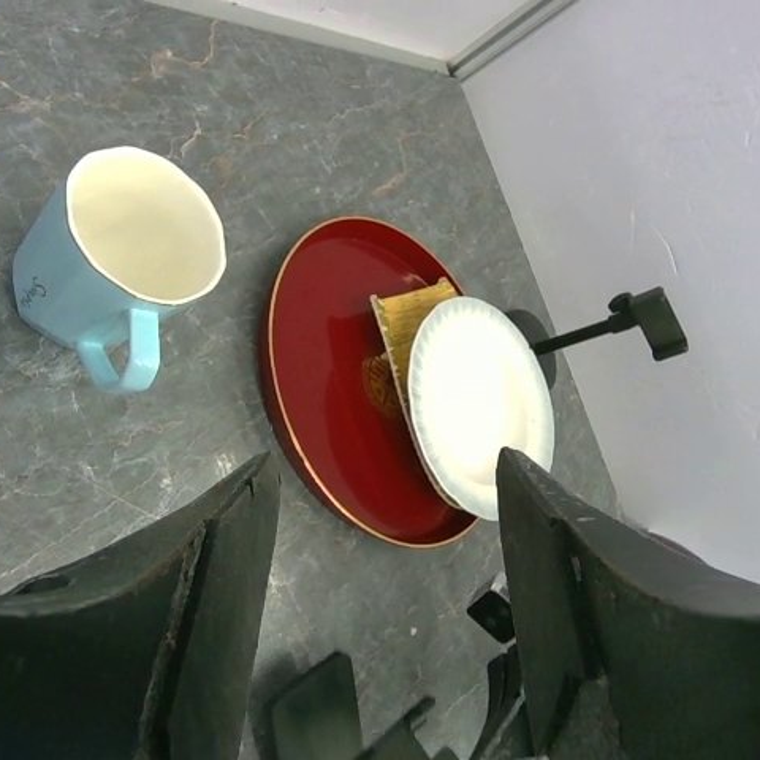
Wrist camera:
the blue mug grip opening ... 7.8 centimetres
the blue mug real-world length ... 11.4 centimetres
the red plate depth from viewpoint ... 51.2 centimetres
